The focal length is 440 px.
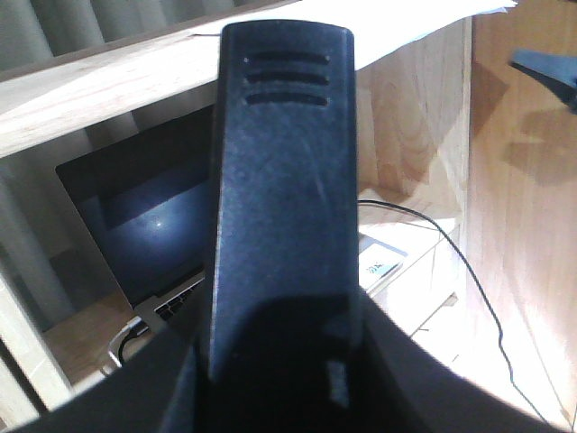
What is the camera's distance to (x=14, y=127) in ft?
0.940

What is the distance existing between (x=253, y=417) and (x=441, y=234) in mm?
676

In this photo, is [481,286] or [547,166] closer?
[547,166]

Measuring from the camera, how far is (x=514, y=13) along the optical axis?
643mm

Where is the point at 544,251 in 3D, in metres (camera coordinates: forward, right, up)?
(0.761, 0.450, -0.091)

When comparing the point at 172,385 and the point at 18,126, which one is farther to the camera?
the point at 18,126

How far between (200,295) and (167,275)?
57.4 cm

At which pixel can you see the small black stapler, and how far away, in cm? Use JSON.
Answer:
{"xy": [552, 69], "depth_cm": 42.6}

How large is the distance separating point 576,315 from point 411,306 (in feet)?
1.061

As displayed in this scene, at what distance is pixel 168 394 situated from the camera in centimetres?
6.8

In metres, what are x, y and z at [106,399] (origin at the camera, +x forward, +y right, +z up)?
(0.068, -0.026, -0.030)

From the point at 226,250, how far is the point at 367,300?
1.32 inches

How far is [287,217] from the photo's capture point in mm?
90

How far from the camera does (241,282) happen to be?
86 millimetres

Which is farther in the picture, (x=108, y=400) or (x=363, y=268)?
(x=363, y=268)

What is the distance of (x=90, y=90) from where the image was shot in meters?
0.321

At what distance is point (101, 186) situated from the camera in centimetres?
61.4

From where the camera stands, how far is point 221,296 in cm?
8.5
